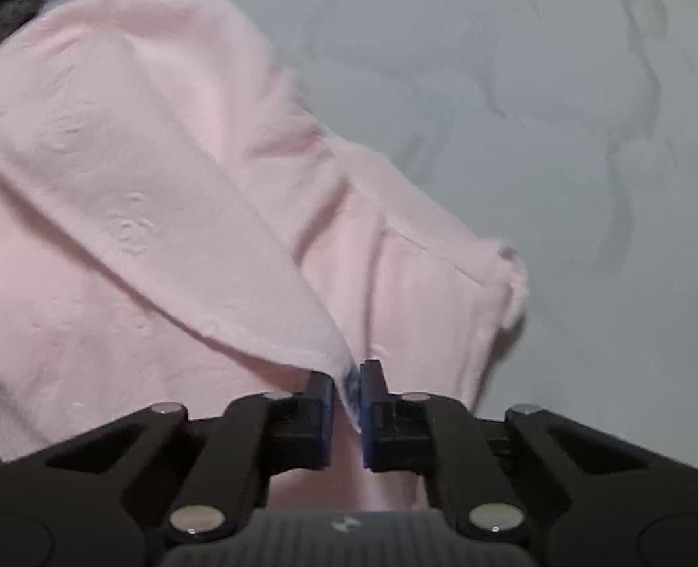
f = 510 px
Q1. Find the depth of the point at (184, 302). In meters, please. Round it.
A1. I'd say 0.15 m.

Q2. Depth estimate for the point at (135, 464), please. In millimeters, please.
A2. I'd estimate 69 mm.

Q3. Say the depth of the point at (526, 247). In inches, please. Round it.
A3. It's roughly 10 in from the lens.

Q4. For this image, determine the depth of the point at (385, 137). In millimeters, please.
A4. 281 mm.

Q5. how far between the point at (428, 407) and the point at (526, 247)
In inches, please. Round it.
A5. 7 in or so.

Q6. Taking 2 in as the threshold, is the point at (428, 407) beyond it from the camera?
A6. Yes.

